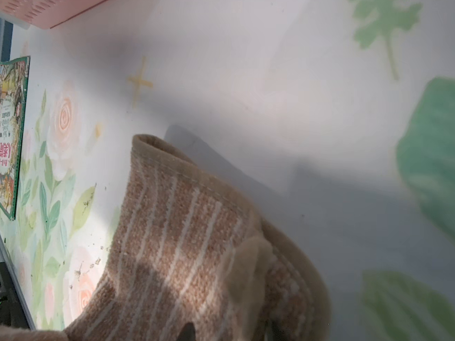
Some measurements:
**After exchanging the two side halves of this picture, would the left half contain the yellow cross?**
No

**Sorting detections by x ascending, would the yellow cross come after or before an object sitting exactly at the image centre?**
Before

